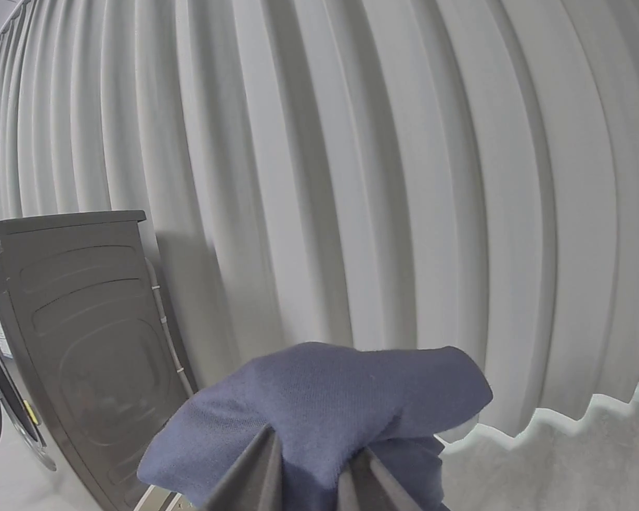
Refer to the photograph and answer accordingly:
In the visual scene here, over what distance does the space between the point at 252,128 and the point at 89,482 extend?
985 millimetres

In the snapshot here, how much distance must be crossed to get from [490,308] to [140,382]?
36.73 inches

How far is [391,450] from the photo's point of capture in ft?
0.248

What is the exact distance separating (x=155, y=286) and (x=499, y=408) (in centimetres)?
107.8

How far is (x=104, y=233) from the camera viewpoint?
1.705ft

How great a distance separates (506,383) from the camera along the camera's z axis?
2.131 ft

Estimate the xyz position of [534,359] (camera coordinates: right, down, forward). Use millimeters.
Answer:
(601, 275, 603)

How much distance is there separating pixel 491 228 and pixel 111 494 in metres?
1.121

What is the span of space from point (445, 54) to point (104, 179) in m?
1.207

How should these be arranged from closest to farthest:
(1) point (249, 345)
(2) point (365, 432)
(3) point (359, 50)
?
1. (2) point (365, 432)
2. (3) point (359, 50)
3. (1) point (249, 345)

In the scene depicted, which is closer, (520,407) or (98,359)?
(98,359)

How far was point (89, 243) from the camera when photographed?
0.478 metres

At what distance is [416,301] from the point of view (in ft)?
2.328

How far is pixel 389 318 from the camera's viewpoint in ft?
2.197

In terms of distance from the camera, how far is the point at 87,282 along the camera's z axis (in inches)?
18.15

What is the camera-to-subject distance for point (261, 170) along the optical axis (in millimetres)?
756

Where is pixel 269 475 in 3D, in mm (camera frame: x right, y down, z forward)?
(-12, 57, 56)

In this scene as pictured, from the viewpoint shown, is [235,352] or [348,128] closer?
[348,128]

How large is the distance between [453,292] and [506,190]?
0.951 feet

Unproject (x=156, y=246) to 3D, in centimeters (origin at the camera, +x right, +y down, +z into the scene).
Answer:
(-51.3, -3.5, 77.0)

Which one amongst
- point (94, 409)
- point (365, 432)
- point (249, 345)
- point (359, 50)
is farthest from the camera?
point (249, 345)

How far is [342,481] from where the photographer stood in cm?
5.6

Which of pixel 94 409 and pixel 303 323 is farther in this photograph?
pixel 303 323
